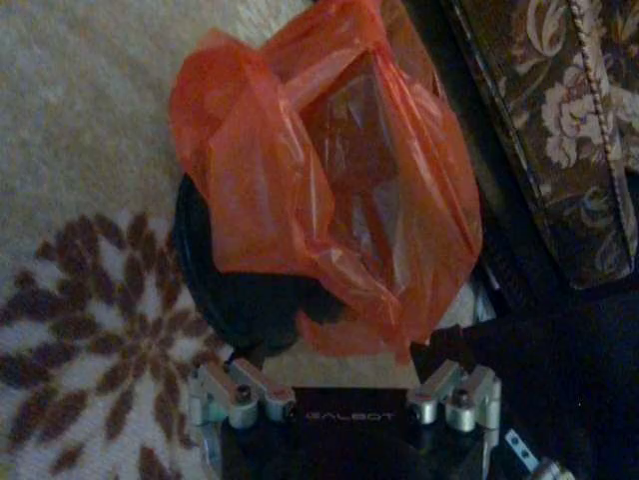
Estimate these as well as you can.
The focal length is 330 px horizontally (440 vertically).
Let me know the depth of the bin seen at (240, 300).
It's 15.2 inches away.
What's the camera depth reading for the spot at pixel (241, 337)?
That's 14.8 inches.
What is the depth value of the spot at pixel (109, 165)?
Close to 12.9 inches.
